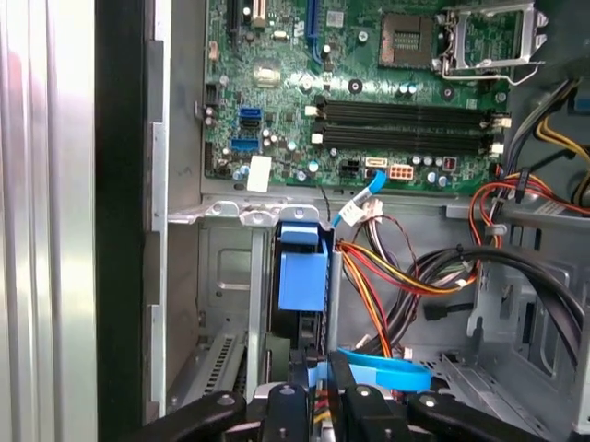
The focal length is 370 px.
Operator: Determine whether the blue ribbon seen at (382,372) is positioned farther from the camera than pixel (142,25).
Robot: Yes
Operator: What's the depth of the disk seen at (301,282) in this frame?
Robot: 164 mm
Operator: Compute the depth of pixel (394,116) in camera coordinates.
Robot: 288 mm
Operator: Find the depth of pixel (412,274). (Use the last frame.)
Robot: 276 mm
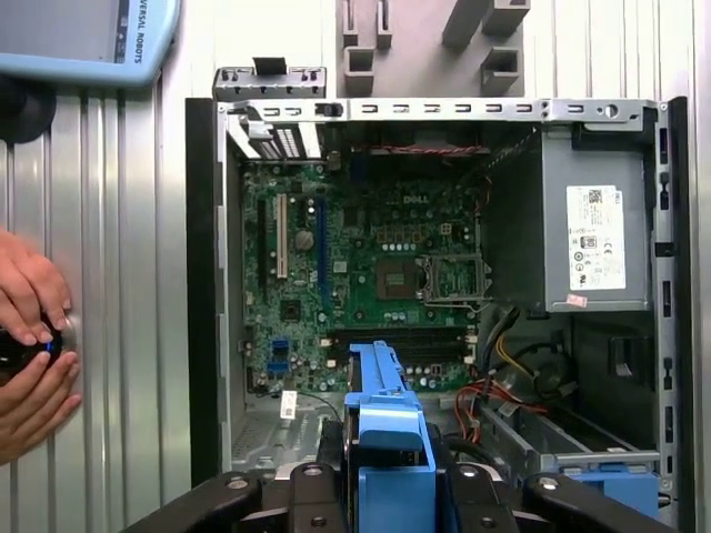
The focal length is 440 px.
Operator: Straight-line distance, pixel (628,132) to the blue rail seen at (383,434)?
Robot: 309 mm
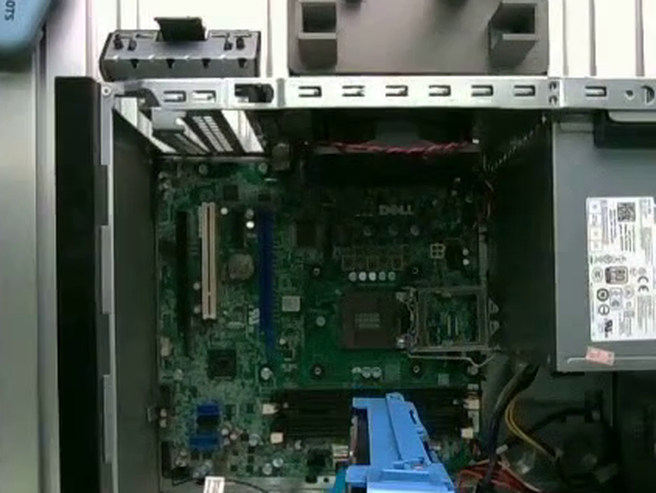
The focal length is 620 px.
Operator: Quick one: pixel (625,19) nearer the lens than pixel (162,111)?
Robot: No
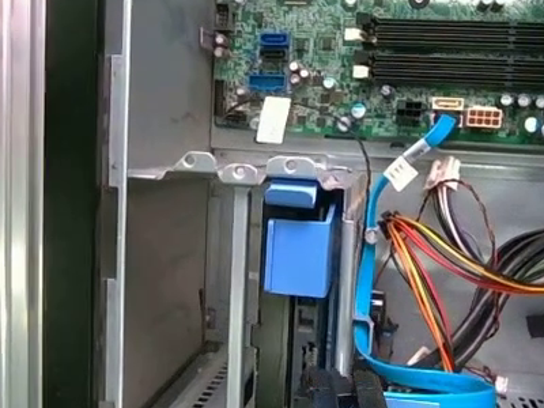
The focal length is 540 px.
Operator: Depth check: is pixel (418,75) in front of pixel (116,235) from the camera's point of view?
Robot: No
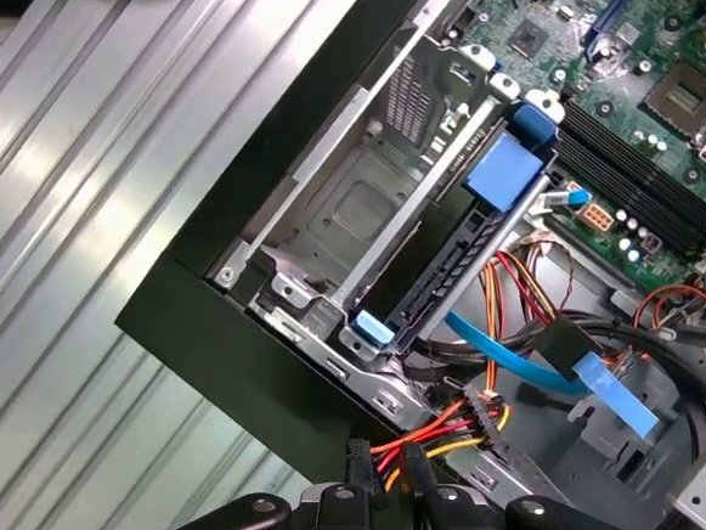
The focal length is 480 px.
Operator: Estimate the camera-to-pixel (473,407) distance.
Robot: 180 mm
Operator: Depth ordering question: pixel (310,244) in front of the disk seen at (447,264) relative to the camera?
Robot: No
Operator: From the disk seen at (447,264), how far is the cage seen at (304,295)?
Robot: 60 mm
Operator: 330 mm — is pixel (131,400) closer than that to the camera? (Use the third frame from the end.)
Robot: No
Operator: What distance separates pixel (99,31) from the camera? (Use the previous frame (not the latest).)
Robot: 178 mm
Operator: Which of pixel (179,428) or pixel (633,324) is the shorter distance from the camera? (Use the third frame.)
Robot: Pixel (633,324)
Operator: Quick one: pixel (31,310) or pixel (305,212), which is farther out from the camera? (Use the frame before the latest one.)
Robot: Pixel (31,310)
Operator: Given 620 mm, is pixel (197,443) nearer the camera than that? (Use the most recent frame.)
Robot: Yes
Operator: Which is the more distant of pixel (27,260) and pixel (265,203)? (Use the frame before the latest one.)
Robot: Pixel (27,260)
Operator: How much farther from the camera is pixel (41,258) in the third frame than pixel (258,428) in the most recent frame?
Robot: 310 mm
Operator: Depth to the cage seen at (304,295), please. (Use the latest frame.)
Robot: 196 mm
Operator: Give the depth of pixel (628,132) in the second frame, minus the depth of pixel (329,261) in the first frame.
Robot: 139 mm
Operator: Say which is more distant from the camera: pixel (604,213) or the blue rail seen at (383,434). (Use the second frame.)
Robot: Pixel (604,213)
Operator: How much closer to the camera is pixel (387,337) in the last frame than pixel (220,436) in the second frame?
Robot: 117 mm
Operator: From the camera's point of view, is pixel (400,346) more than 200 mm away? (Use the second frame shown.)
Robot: Yes
